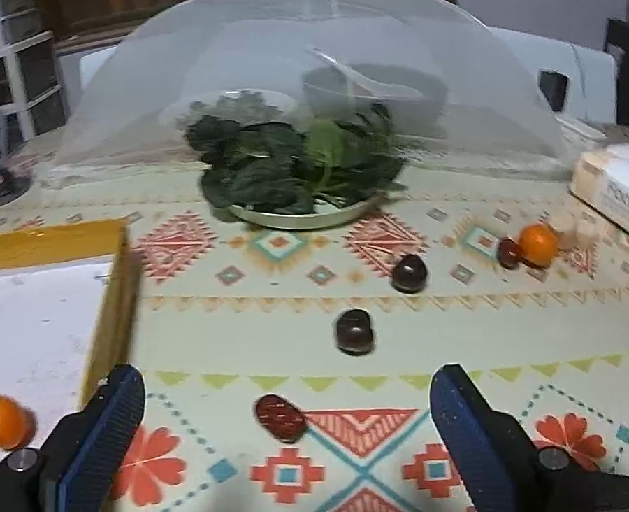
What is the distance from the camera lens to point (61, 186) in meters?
0.463

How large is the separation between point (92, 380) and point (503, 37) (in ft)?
3.413

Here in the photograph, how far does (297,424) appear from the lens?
215mm

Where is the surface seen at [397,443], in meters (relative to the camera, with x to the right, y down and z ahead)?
(0.047, 0.103, 0.219)

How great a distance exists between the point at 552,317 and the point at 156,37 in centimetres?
54.6

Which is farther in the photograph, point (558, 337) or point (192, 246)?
point (192, 246)

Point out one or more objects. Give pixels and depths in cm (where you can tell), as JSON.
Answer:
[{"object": "orange", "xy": [537, 244], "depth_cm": 32.4}, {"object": "mesh food cover", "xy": [307, 59]}, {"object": "white tissue pack", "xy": [628, 192], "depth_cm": 36.2}, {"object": "small dark red fruit", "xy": [280, 417], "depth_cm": 21.6}]

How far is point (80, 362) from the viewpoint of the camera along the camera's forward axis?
253 millimetres

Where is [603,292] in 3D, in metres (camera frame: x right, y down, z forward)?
(0.253, 0.031, 0.312)

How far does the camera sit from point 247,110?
531mm

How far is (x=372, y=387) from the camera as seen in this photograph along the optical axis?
250 mm

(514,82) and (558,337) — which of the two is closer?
(558,337)

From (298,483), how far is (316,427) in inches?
1.42

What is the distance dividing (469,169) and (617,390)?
31.2 centimetres

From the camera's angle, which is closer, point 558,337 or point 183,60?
point 558,337

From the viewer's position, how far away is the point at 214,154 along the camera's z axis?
0.406m

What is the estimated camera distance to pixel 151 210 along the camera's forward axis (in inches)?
16.23

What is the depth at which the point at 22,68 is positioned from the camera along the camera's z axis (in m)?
1.079
